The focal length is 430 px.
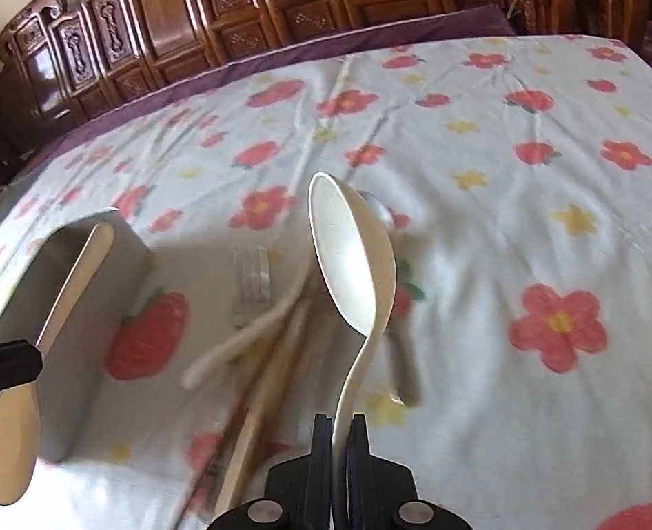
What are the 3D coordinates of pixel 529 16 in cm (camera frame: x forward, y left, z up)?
(72.3, -42.2, 55.1)

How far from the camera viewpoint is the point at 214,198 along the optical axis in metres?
0.387

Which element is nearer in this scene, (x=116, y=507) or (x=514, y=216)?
(x=116, y=507)

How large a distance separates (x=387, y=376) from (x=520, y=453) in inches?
3.06

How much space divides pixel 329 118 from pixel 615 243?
305 millimetres

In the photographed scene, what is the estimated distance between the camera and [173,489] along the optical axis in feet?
0.647

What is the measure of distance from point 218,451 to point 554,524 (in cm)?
17.1

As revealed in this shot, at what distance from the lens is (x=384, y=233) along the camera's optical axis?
0.456ft

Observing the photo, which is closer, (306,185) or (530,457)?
(530,457)

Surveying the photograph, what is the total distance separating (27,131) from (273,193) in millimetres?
1952

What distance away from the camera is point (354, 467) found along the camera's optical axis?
8.9 centimetres

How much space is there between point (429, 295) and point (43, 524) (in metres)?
0.298

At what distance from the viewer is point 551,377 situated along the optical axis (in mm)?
179

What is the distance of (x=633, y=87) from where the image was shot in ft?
1.122

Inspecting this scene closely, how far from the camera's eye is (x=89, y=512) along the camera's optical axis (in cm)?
19.9

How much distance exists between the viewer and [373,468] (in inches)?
3.51

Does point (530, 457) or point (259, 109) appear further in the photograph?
point (259, 109)

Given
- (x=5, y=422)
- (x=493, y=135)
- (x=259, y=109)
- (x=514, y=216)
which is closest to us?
(x=5, y=422)

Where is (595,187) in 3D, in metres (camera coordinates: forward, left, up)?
(0.257, -0.190, 0.062)

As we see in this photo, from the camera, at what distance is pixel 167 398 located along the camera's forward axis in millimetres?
243

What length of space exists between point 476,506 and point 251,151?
0.383m

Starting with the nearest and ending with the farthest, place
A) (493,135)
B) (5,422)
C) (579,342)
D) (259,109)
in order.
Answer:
(5,422), (579,342), (493,135), (259,109)

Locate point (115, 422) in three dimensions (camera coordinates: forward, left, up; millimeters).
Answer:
(242, 141, -99)
